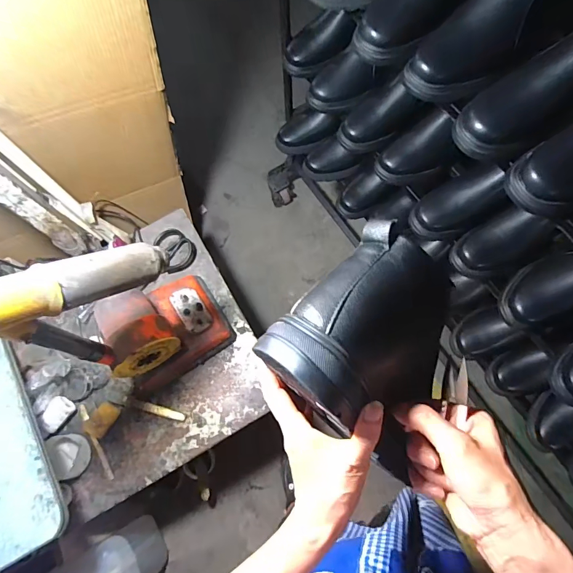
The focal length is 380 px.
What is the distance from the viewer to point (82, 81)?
2.138 ft

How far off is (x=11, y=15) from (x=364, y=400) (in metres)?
0.701

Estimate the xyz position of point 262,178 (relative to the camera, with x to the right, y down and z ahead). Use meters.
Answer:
(-0.089, -0.399, 1.413)

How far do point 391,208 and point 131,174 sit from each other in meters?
0.641

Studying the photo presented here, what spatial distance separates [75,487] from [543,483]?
1.146 m

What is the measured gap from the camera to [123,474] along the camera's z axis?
31.71 inches

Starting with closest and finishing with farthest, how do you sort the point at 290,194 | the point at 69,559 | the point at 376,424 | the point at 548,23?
the point at 376,424, the point at 548,23, the point at 69,559, the point at 290,194

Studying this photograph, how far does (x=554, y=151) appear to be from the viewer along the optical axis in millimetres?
483

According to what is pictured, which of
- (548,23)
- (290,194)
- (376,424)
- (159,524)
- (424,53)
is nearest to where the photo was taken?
(376,424)

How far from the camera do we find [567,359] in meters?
0.649

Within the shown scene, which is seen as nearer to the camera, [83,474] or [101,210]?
[83,474]

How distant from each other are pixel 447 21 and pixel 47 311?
633 mm

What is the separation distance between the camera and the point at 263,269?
137.2cm

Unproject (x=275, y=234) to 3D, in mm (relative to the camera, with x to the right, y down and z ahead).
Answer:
(-40, -186, 1382)

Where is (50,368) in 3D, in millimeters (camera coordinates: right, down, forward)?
(-493, 172, 791)

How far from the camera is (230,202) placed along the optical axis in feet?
4.600

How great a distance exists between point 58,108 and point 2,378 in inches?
19.58

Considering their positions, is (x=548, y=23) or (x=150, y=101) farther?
(x=150, y=101)

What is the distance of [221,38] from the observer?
1.448 meters

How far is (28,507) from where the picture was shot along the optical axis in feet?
2.064

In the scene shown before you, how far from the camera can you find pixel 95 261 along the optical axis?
18.96 inches

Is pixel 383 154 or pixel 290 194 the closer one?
pixel 383 154

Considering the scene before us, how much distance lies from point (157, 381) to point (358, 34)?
0.747 m
